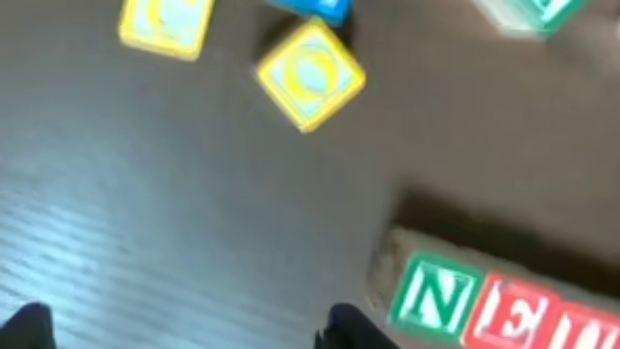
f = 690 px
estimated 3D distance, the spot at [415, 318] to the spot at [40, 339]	0.210 m
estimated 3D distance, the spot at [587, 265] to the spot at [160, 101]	0.193 m
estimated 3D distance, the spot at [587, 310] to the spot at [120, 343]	0.186 m
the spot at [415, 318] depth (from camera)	0.278 m
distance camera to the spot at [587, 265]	0.320 m
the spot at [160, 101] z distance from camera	0.270 m
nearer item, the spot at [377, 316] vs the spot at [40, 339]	the spot at [40, 339]
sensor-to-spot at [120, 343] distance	0.292 m
